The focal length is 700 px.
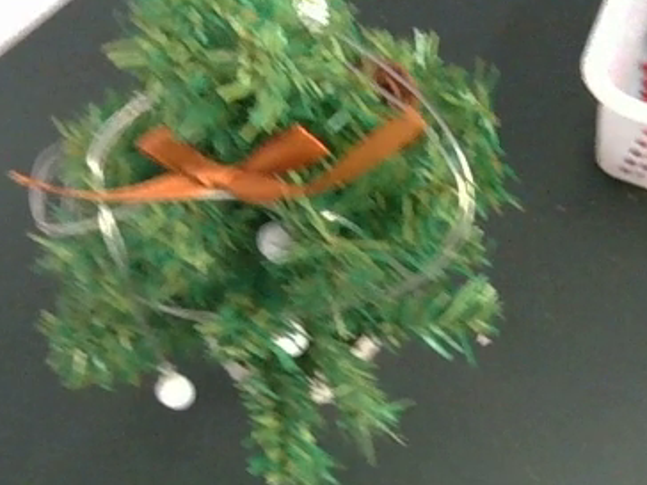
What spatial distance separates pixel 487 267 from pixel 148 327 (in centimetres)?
28.0

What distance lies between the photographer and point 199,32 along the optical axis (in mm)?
201

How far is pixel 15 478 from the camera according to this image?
1.357 ft

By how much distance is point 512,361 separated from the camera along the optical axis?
1.478ft

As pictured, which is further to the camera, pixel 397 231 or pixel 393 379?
pixel 393 379

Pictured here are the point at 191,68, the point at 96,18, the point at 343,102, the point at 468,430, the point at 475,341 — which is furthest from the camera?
the point at 96,18

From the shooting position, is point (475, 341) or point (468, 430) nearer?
point (468, 430)

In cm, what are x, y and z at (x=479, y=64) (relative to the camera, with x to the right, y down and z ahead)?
(12.6, -14.3, 58.3)

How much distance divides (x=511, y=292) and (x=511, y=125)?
147 mm

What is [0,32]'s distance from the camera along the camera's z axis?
60.6 cm

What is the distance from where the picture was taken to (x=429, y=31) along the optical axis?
60.9cm

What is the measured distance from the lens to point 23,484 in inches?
16.20

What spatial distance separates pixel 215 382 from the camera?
1.461 feet

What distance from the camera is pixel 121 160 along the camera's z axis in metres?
0.245

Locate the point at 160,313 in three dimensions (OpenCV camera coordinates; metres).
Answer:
(-0.065, 0.028, 0.275)

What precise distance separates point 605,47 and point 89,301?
353 mm

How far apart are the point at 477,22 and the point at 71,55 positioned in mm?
347
